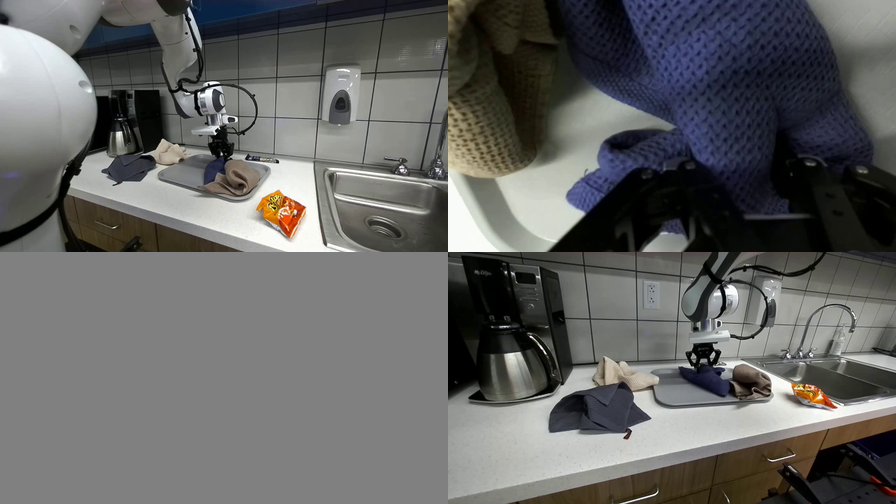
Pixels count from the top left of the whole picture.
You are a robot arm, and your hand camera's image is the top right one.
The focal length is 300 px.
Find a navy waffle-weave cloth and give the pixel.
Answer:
(725, 69)

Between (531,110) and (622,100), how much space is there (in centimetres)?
6.6

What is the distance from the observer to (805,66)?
12.6 centimetres

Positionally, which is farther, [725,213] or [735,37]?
[735,37]

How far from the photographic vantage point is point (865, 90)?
165 millimetres

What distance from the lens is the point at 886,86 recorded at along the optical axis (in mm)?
163

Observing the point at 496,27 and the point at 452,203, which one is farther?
the point at 452,203

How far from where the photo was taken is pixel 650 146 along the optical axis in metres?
0.152

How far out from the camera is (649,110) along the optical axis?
17.3 cm

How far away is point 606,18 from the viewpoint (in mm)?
144

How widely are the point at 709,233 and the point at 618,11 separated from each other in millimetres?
114

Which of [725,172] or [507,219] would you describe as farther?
[507,219]

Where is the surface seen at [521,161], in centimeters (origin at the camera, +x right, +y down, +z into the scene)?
(-9.4, 2.2, 18.7)

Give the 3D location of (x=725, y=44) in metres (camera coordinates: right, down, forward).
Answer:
(0.022, -0.033, 0.118)

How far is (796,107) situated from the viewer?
0.135 meters

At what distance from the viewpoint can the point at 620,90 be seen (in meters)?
0.165

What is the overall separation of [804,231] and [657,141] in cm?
8.4

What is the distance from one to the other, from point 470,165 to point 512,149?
0.025m
